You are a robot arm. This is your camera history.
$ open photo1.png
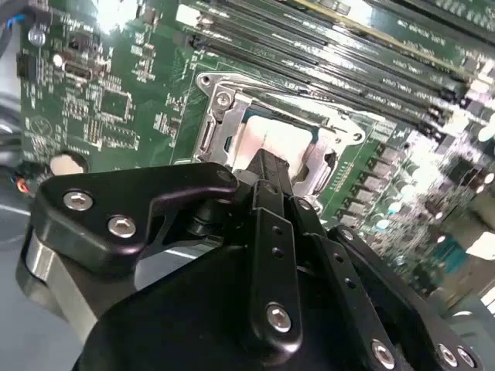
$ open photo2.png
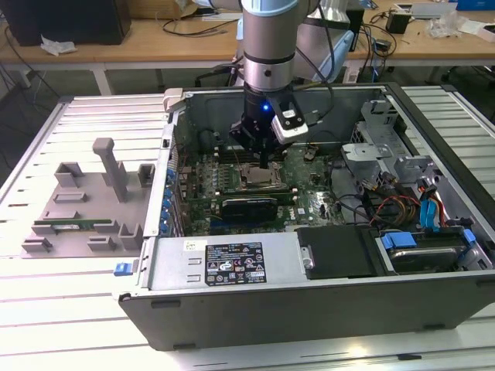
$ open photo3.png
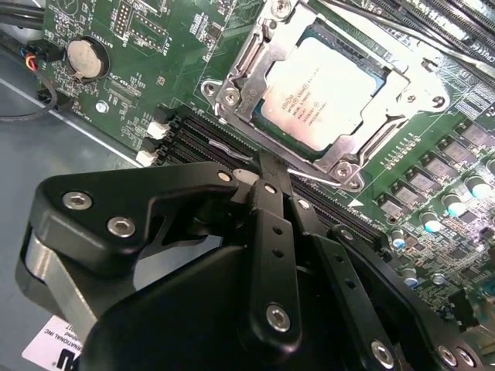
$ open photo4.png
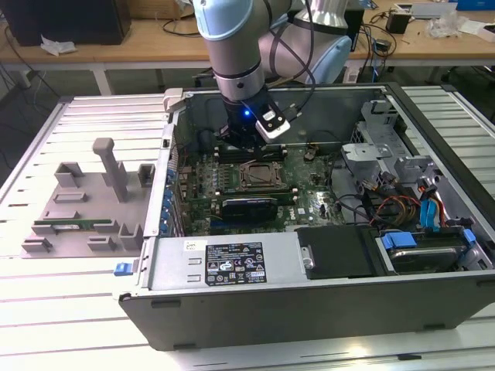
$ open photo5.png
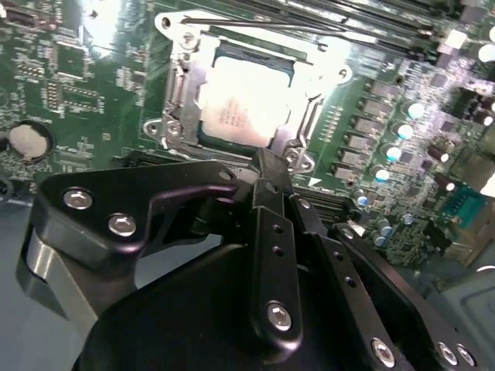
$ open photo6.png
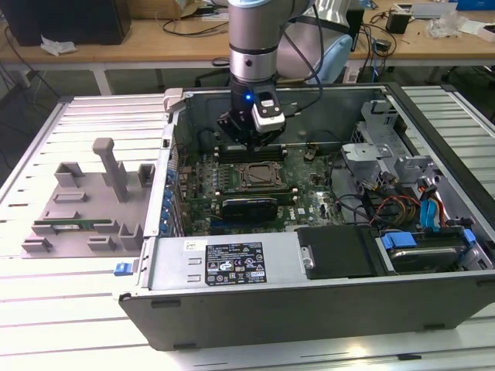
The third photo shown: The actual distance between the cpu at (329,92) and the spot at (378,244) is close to 93 millimetres.
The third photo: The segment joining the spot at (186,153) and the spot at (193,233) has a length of 82 millimetres.
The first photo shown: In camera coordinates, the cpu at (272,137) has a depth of 182 millimetres.
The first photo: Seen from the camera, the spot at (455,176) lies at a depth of 202 millimetres.
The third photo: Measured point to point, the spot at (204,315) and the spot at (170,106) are 135 millimetres apart.
